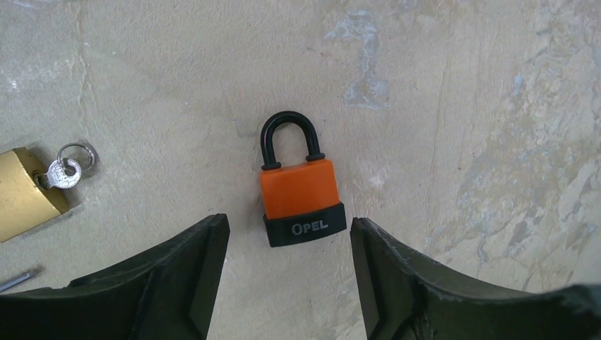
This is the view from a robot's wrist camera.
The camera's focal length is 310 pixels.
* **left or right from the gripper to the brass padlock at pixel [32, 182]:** Left.
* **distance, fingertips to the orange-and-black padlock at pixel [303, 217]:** 0.7in.
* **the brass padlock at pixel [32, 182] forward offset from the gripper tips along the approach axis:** 0.4in.
